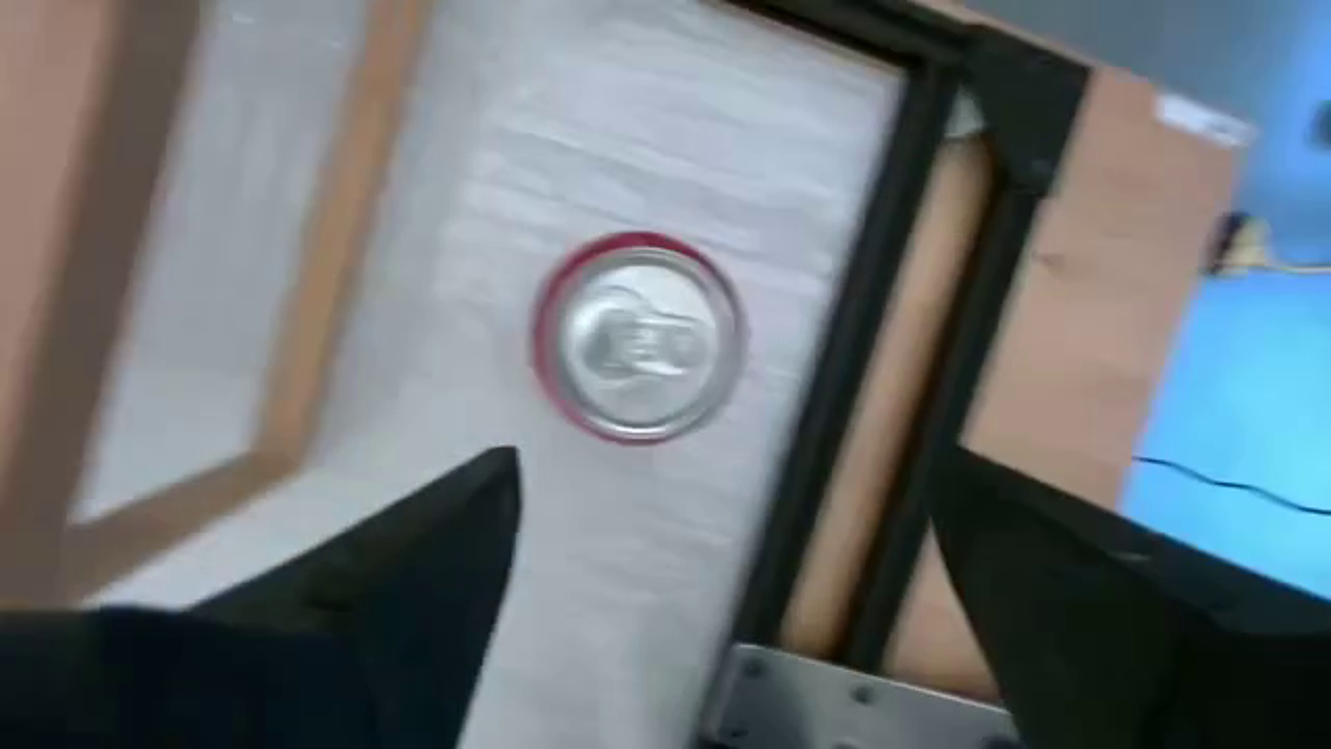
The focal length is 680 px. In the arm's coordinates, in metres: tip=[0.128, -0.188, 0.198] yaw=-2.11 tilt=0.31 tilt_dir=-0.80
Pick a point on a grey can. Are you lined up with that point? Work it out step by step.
Grey can: pixel (639, 336)
Spot straight below the gripper: (649, 387)
Gap right in the picture ≈ -0.005 m
Gap up in the picture ≈ 0.025 m
Picture right, in the arm's axes = (cos(yaw), sin(yaw)) = (cos(-2.11), sin(-2.11)) = (-0.513, -0.858)
Picture up, in the arm's axes = (-sin(yaw), cos(yaw)) = (0.858, -0.513)
Move = gap right · picture right + gap up · picture up = -0.005 · (-0.513, -0.858) + 0.025 · (0.858, -0.513) = (0.024, -0.009) m
New position = tip + move = (0.128, -0.188) + (0.024, -0.009) = (0.152, -0.197) m
Distance to move = √(0.024² + (-0.009)²) = 0.026 m
Lined up (within 0.02 m)? 0.026 ≥ 0.02, so no
